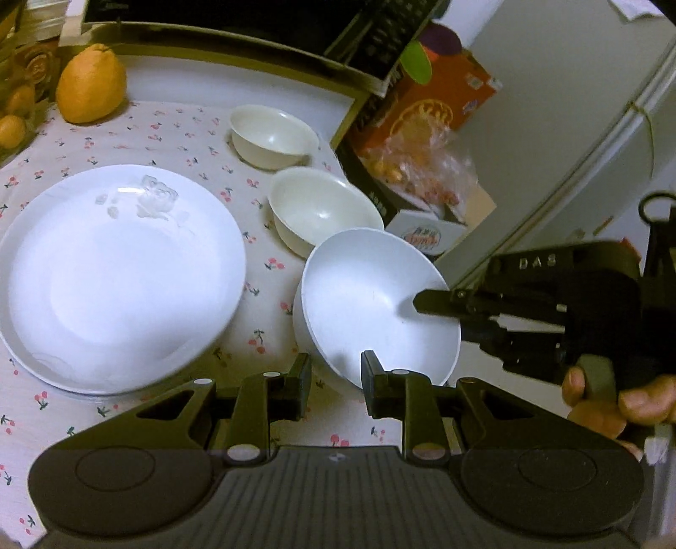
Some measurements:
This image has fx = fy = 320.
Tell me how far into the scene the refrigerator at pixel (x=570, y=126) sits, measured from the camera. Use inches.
about 18.2 inches
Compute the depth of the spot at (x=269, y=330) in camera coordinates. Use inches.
about 8.7 inches
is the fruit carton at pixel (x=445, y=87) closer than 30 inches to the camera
yes
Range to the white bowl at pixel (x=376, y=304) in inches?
about 8.8 inches
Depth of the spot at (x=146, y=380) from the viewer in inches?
about 4.8 inches
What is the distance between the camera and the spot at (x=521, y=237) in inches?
about 24.0 inches
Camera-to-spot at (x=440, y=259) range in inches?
about 31.4 inches
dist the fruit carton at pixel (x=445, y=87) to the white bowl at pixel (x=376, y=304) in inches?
about 21.6 inches
